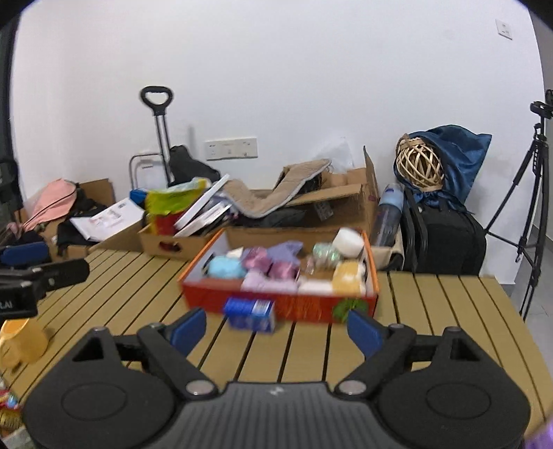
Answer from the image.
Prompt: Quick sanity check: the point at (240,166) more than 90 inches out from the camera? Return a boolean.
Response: False

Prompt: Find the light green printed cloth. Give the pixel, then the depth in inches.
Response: There isn't a light green printed cloth in this view.

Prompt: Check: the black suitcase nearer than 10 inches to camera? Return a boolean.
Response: False

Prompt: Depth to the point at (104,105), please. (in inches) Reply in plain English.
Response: Roughly 45.4 inches.

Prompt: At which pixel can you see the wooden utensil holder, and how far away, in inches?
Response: No wooden utensil holder in view, so I can't say.

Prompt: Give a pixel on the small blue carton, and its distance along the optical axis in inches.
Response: (250,313), 14.2 inches

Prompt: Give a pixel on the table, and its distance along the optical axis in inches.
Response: (434,313), 15.0 inches

